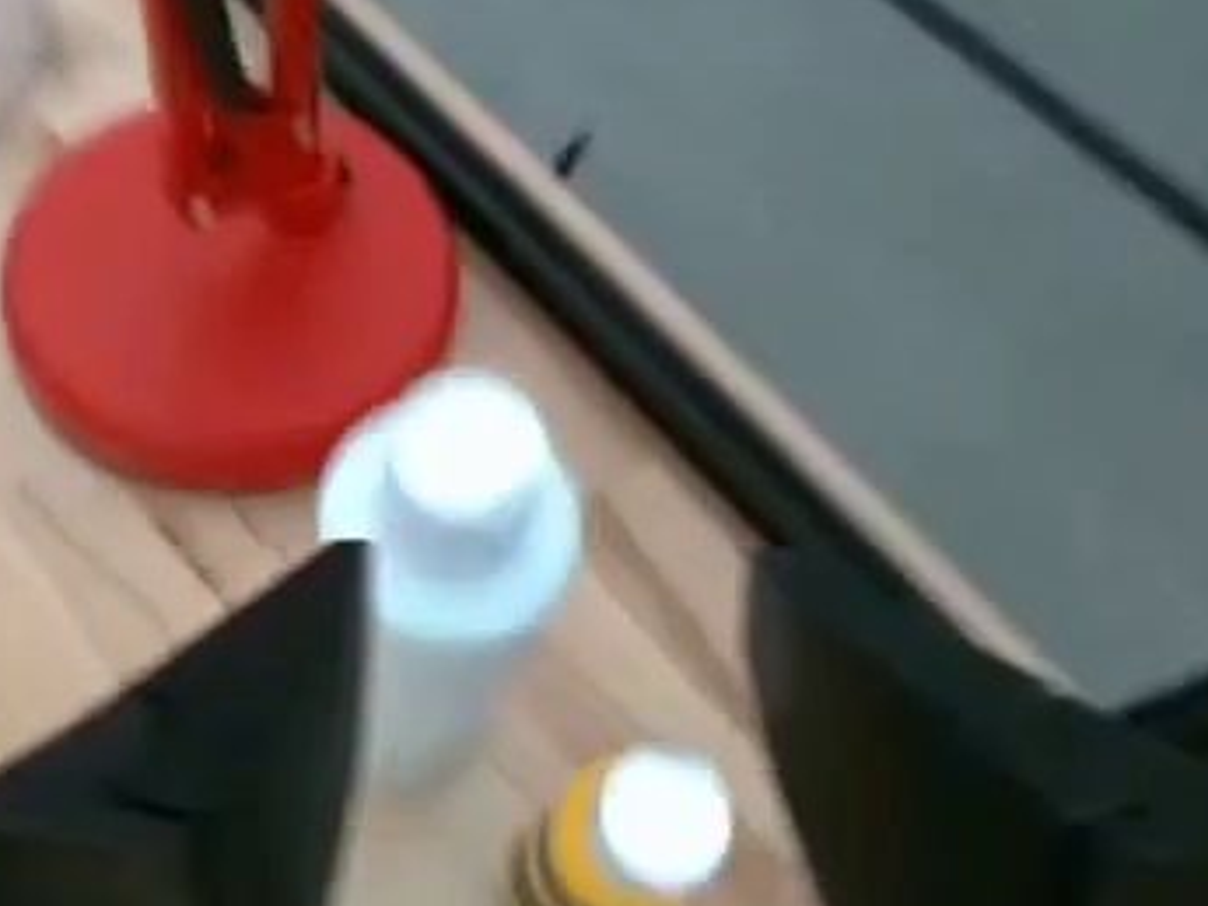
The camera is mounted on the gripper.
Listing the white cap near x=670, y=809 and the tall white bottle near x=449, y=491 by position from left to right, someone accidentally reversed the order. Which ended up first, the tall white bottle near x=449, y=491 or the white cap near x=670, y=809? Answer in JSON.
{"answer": "the white cap"}

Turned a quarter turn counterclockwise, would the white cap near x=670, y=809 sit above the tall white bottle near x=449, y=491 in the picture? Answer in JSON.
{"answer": "yes"}

